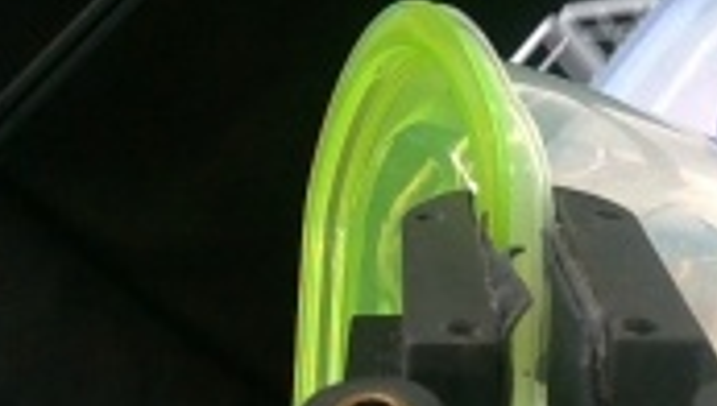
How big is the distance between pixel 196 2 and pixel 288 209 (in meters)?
0.321

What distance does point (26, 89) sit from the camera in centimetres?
110.8

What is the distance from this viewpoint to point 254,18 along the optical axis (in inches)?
49.47

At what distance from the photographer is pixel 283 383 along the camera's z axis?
1391 millimetres

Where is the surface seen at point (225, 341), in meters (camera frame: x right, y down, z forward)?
(-0.191, 0.204, 1.339)

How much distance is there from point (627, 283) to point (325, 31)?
124.4 centimetres

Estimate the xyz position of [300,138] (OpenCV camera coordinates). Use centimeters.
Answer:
(-8.1, -9.3, 132.4)

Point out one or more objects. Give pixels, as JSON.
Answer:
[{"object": "tub", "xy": [420, 188]}]

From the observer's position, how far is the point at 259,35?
126.5cm

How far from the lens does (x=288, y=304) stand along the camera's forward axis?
1368 mm

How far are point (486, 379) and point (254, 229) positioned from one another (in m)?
1.253

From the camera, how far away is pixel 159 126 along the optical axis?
1237mm

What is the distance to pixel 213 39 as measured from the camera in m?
1.240

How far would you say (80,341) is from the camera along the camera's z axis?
1.246 m
